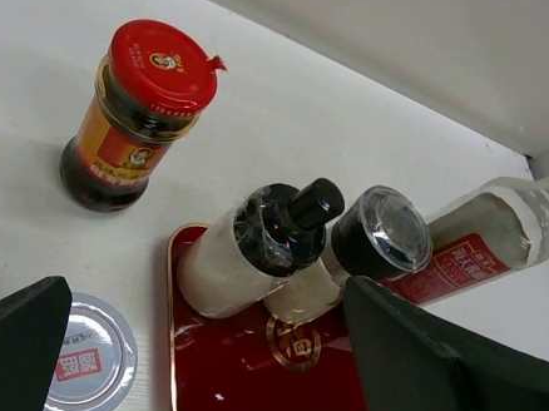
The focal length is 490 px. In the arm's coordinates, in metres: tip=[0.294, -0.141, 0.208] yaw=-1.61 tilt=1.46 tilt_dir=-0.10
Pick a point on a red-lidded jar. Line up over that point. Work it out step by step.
Red-lidded jar: at (156, 77)
Where the gripper would land: (97, 371)
Gap right in the picture ≈ -0.003 m
Gap up in the picture ≈ 0.150 m
Picture right, in the arm's axes = (cos(yaw), sin(yaw)) = (cos(-1.61), sin(-1.61)) = (-0.039, -0.999)
Picture up, in the arm's axes = (-sin(yaw), cos(yaw)) = (0.999, -0.039)
Move = gap right × picture right + gap up × picture up = -0.003 × (-0.039, -0.999) + 0.150 × (0.999, -0.039) = (0.150, -0.003) m
New position = tip + move = (0.294, -0.141) + (0.150, -0.003) = (0.444, -0.144) m
Distance to move = √(0.150² + (-0.003)²) = 0.150 m
Lined up to begin with (within 0.02 m)? 0.150 ≥ 0.02, so no
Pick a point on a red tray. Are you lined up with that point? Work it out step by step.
Red tray: at (258, 384)
Where the gripper would land: (97, 371)
Gap right in the picture ≈ 0.151 m
Gap up in the picture ≈ 0.035 m, ignoring height (the point only appears below the landing spot because of the viewpoint)
Picture right, in the arm's axes = (cos(yaw), sin(yaw)) = (cos(-1.61), sin(-1.61)) = (-0.039, -0.999)
Picture up, in the arm's axes = (-sin(yaw), cos(yaw)) = (0.999, -0.039)
Move = gap right × picture right + gap up × picture up = 0.151 × (-0.039, -0.999) + 0.035 × (0.999, -0.039) = (0.029, -0.152) m
New position = tip + move = (0.294, -0.141) + (0.029, -0.152) = (0.323, -0.293) m
Distance to move = √(0.029² + (-0.152)²) = 0.155 m
Lined up (within 0.02 m)? 0.155 ≥ 0.02, so no
